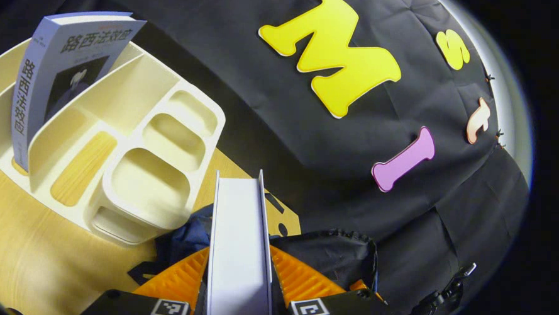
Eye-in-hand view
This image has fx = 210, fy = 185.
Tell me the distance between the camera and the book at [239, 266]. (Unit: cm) 9.6 centimetres, roughly.
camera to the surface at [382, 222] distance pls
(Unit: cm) Maybe 65.3 centimetres.
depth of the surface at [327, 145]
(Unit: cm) Its depth is about 56.8 centimetres.
